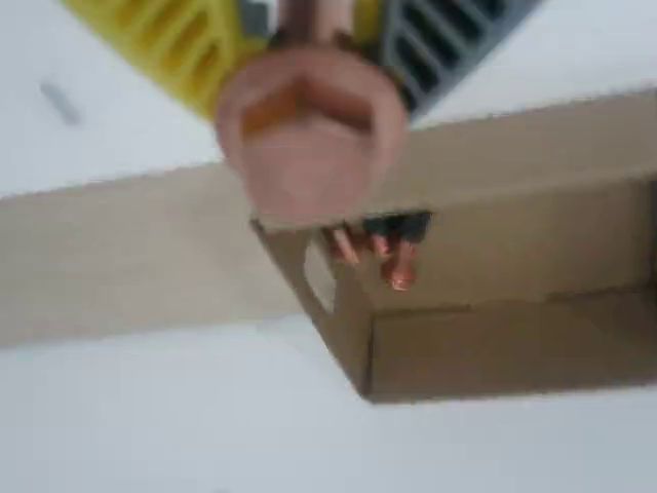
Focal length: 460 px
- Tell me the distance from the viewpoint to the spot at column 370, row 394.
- 0.354 m.
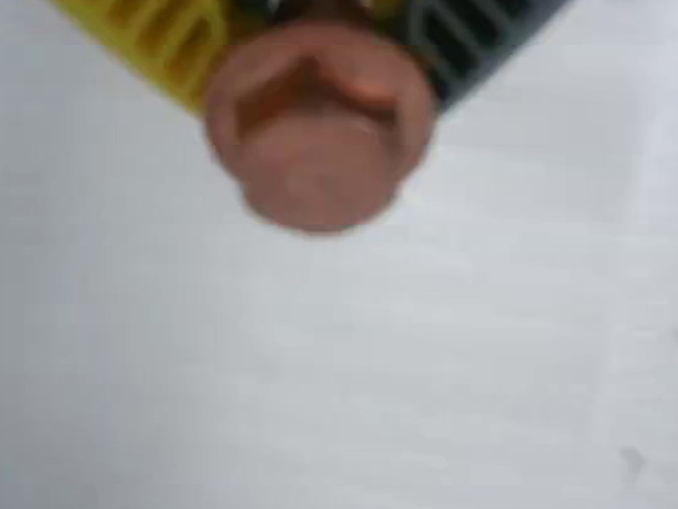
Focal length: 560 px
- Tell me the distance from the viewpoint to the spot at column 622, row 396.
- 0.276 m.
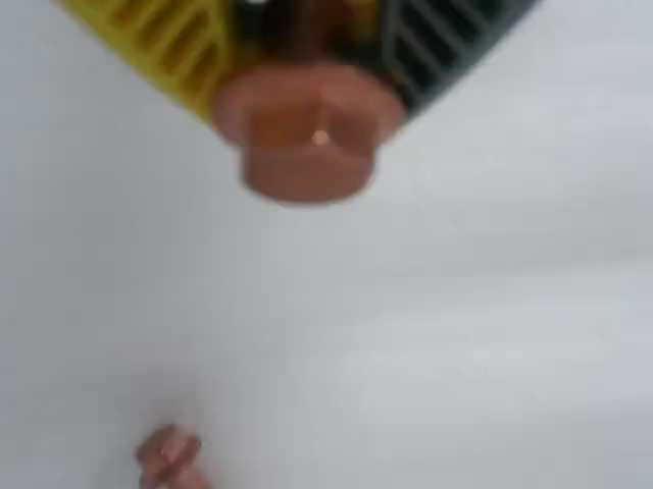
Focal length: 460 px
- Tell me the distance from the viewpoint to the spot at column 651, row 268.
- 0.248 m.
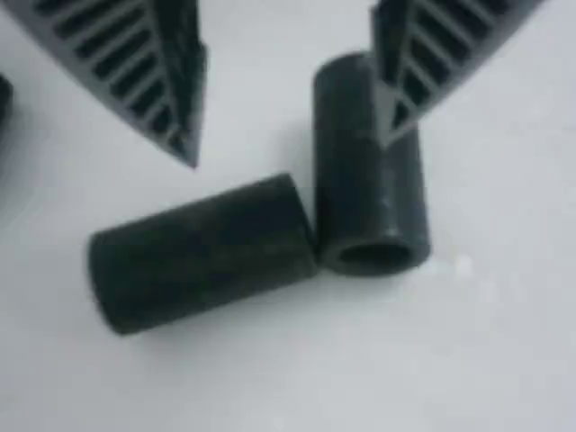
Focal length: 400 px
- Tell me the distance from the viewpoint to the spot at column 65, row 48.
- 0.060 m.
